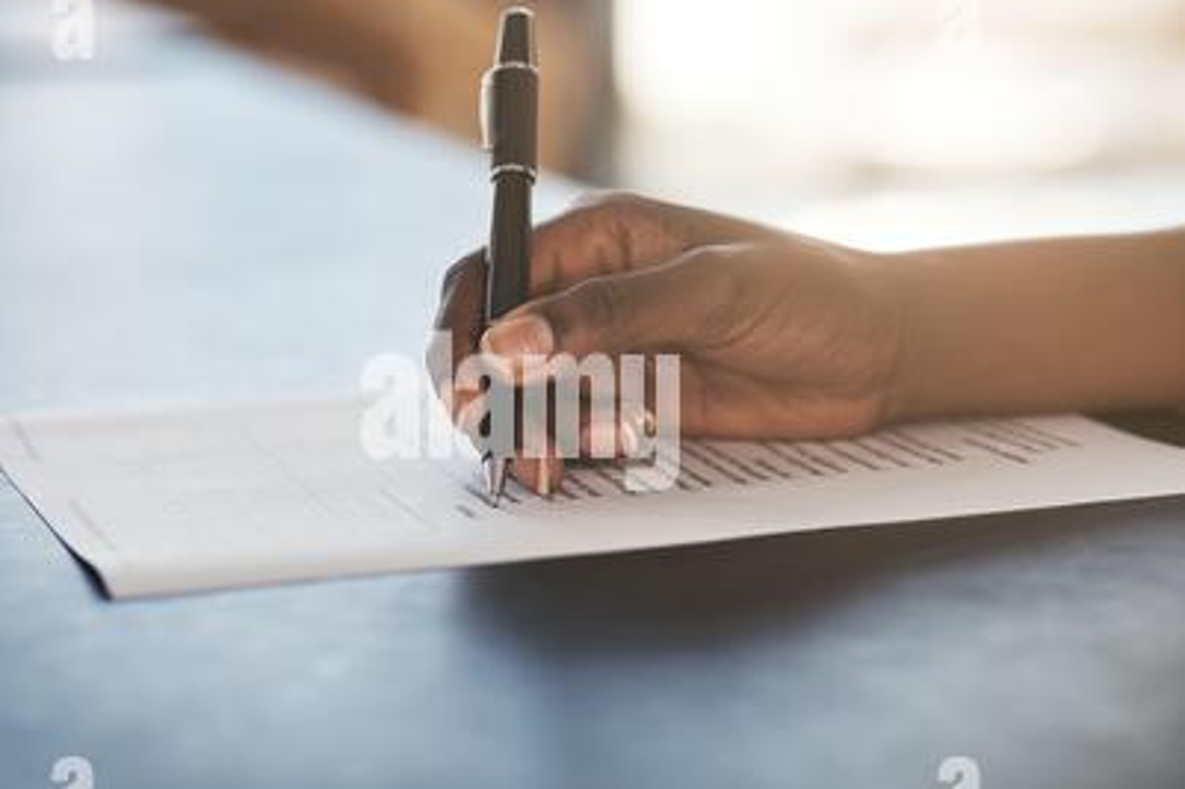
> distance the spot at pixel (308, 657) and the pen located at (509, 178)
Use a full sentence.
The direct distance between the spot at pixel (308, 657) and the pen located at (509, 178) works out to 0.19 meters.
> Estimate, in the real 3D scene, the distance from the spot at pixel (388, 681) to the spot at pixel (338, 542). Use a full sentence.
As the crow flies, the spot at pixel (388, 681) to the spot at pixel (338, 542) is 0.09 meters.
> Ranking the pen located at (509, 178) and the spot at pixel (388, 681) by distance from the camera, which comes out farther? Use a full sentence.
Between the spot at pixel (388, 681) and the pen located at (509, 178), the one that lies farther from the camera is the pen located at (509, 178).
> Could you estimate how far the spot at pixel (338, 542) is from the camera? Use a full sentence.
The image puts the spot at pixel (338, 542) at a depth of 0.74 meters.
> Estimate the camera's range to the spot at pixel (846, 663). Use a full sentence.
Relative to the camera, the spot at pixel (846, 663) sits at a depth of 0.66 meters.
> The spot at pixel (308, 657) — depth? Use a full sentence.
Seen from the camera, the spot at pixel (308, 657) lies at a depth of 0.67 meters.
